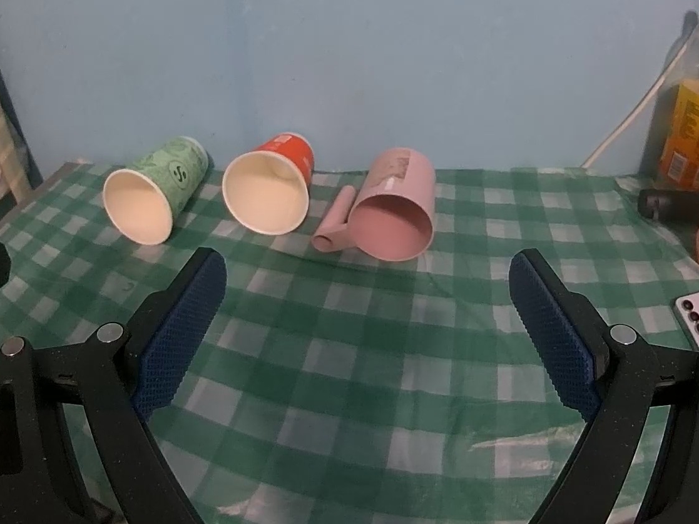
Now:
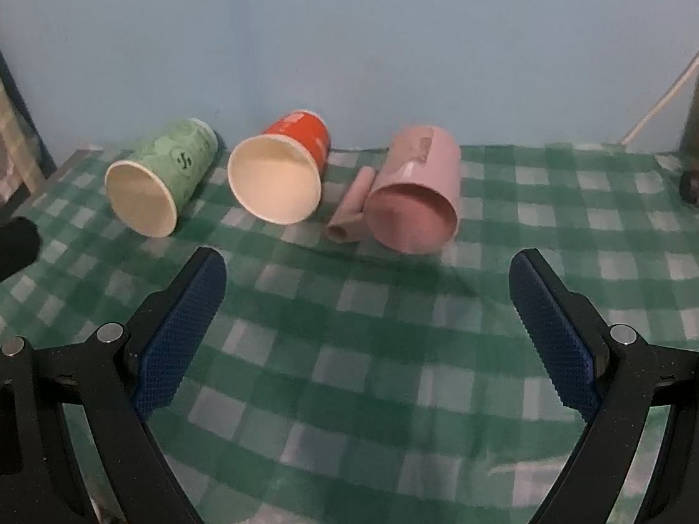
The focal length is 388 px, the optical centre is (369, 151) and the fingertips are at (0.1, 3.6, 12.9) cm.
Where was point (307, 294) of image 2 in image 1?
[296, 295]
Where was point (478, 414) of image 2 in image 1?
[457, 397]
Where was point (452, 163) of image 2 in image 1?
[428, 181]
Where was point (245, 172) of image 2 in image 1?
[238, 186]
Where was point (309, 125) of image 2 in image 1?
[297, 146]
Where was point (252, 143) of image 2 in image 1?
[246, 159]
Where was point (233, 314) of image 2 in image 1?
[228, 313]
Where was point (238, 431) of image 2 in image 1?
[236, 418]
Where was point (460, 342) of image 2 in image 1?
[438, 336]
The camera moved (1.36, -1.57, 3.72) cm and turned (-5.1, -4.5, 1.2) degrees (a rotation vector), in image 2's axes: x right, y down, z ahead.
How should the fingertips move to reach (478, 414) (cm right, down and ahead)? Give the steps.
Match in image 1: (457, 397)
Lens distortion: too large to triangulate
Depth by eye ≈ 18.8 cm
Right of the camera ≈ 6.6 cm
Down from the camera ≈ 15.9 cm
From the fingertips = (right, down, depth) − fingertips = (6.6, 15.9, 18.8) − (0.1, 3.6, 12.9) = (6.5, 12.3, 5.9) cm
Would the fingertips close on that exact spot? no
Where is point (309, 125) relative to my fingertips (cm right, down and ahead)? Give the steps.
Match in image 1: (297, 146)
Lens distortion: small
Corrected for the turn = (297, 146) rotated by (5.1, 4.5, -1.2) degrees = (327, 113)
Shift in x = 327 − 309 = 18 px
Pixels from centre = 327 − 369 = -42 px
Depth = (focal length × move right − pixels from centre × move ahead) / shift = (388 × 1.36 − (-42) × 3.72) / 18 = (527.68 − (-156.24)) / 18 = 683.92 / 18 = 38.0 cm
Right of the camera = (x − centre x) × depth / focal length = (309 − 369) × 38.0 / 388 = -5.9 cm
Down from the camera = (y − centre y) × depth / focal length = (125 − 151) × 38.0 / 388 = -2.5 cm
From the fingertips = (right, down, depth) − fingertips = (-5.9, -2.5, 38.0) − (0.1, 3.6, 12.9) = (-6.0, -6.1, 25.1) cm
Would the fingertips close on that exact spot? no
